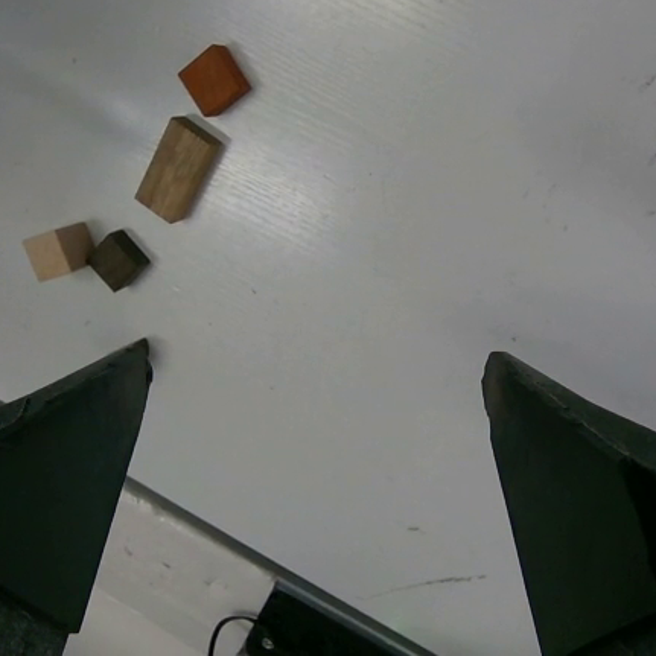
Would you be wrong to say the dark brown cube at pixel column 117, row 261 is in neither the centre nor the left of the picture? yes
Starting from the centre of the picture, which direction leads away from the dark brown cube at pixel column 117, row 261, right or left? right
